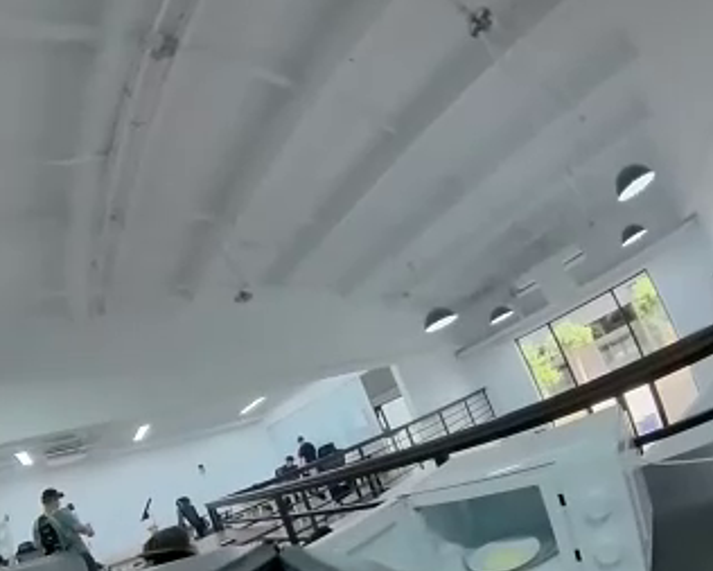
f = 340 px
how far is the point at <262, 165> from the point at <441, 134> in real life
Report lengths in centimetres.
211.0

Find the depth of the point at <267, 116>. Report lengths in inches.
114.3

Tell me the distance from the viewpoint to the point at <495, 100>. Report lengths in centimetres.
386.0

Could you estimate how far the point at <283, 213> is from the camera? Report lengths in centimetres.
410.9

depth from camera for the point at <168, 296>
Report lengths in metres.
4.074

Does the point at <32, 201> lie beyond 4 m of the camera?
no

